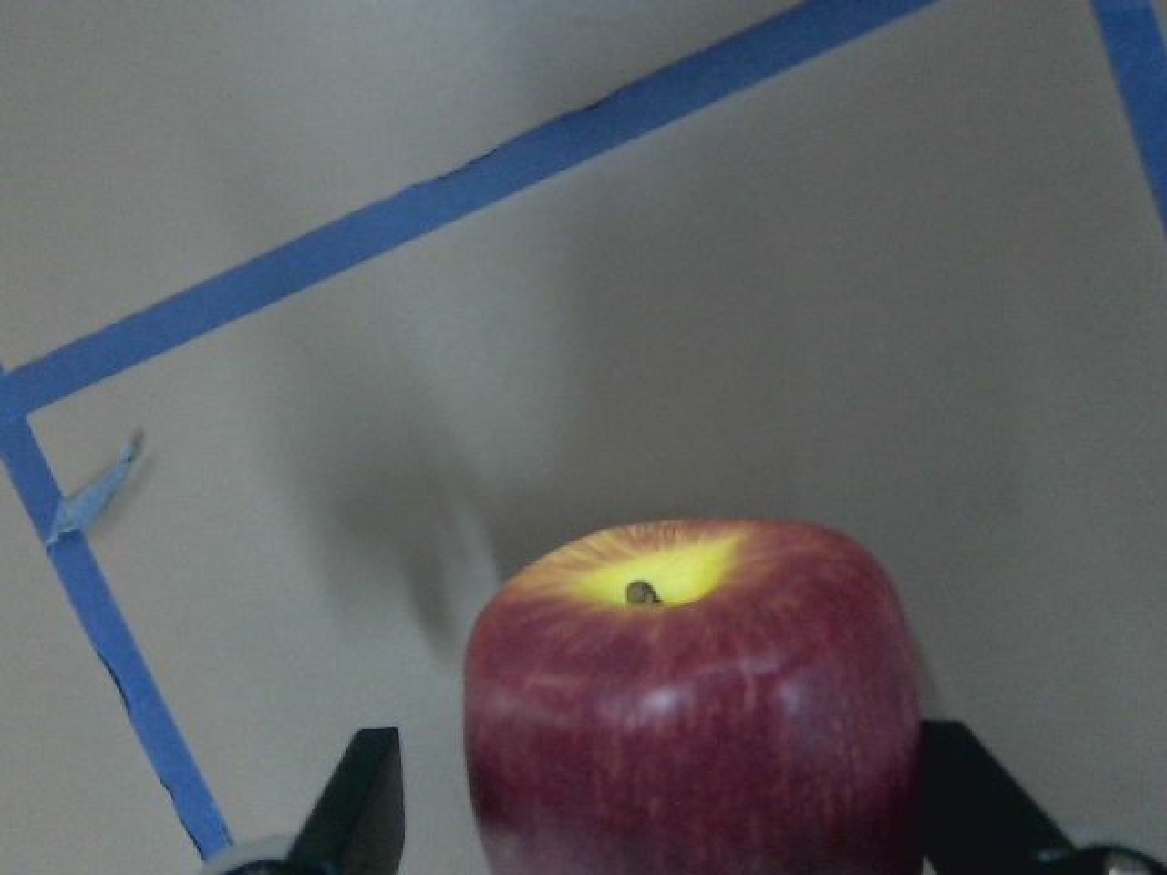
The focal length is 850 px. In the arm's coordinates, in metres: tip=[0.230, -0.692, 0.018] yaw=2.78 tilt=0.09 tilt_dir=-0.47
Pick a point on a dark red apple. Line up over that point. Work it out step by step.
Dark red apple: pixel (690, 688)
Spot straight below the gripper: (655, 705)
Offset right in the image ≈ 0.006 m
Offset up in the image ≈ 0.028 m
Image right, in the arm's axes = (cos(yaw), sin(yaw)) = (cos(2.78), sin(2.78)) = (-0.935, 0.354)
Image up, in the arm's axes = (-sin(yaw), cos(yaw)) = (-0.354, -0.935)
Move = offset right × image right + offset up × image up = 0.006 × (-0.935, 0.354) + 0.028 × (-0.354, -0.935) = (-0.016, -0.024) m
New position = tip + move = (0.230, -0.692) + (-0.016, -0.024) = (0.214, -0.716) m
Length of the move = √((-0.016)² + (-0.024)²) = 0.029 m
Lined up before moving (within 0.02 m)? 0.029 ≥ 0.02, so no
